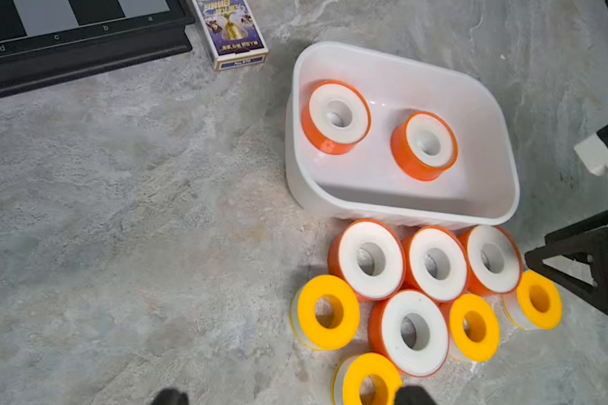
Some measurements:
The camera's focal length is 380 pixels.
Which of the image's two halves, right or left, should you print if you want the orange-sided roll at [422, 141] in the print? Right
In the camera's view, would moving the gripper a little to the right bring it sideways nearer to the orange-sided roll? Yes
